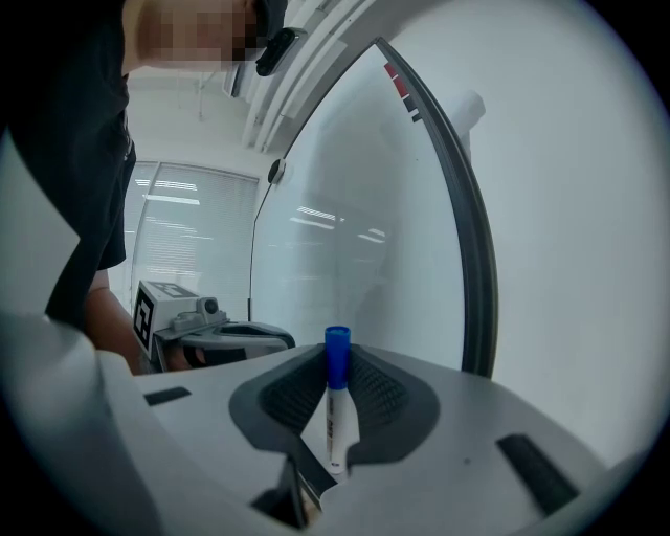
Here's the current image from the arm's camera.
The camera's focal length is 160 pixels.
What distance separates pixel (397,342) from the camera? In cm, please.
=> about 12.4 cm
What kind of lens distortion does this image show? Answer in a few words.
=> Strong fisheye distortion with dark corners
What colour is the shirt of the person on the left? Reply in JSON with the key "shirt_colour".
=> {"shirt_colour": "black"}
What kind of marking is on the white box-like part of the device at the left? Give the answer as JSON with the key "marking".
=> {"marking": "black and white square fiducial tag"}
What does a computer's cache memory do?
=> It keeps frequently used data close to the processor so it can be reached more quickly.
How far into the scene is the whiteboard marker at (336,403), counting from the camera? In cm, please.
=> about 10.1 cm
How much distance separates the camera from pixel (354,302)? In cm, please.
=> about 17.4 cm
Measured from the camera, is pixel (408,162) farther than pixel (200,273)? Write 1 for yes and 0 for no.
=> 0
